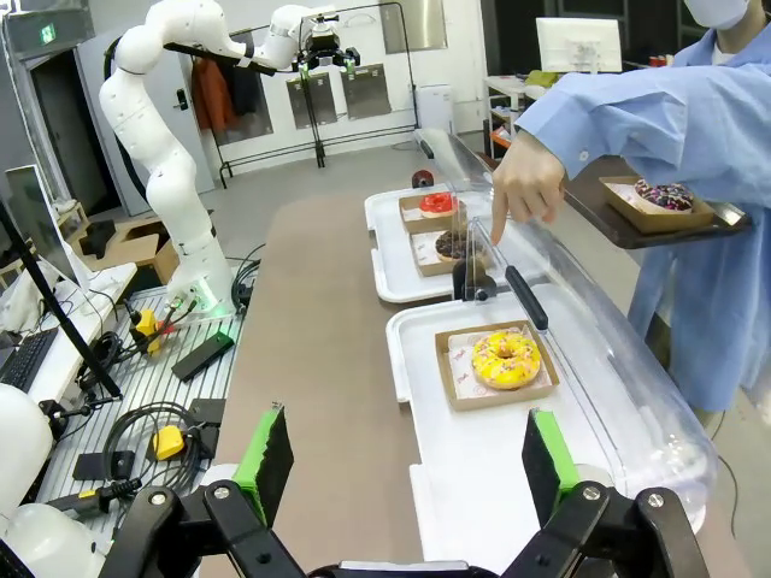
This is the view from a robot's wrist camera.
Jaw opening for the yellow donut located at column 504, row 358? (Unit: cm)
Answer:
It measures about 9.1 centimeters.
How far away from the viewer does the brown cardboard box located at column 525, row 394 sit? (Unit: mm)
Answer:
Close to 525 millimeters.
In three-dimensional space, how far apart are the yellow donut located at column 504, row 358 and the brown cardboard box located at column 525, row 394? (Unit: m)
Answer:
It's about 0.072 meters.
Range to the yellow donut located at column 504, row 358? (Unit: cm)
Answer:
Approximately 58.4 centimeters.
